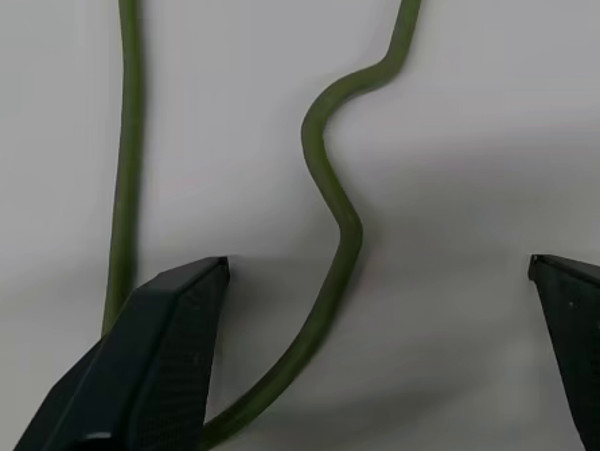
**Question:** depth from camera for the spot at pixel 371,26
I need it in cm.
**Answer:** around 11.2 cm

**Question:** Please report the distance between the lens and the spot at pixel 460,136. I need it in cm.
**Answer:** around 10.6 cm

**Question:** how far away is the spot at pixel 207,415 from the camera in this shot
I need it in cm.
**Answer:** around 10.1 cm

